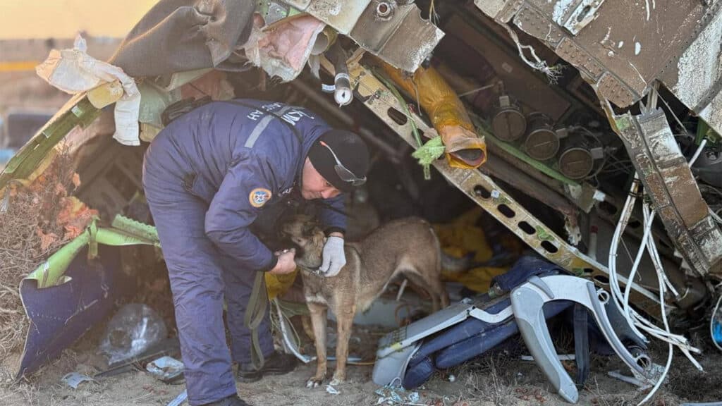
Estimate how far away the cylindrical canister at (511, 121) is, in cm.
477.7
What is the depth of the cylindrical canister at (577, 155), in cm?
474.6
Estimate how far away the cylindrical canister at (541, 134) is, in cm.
472.7
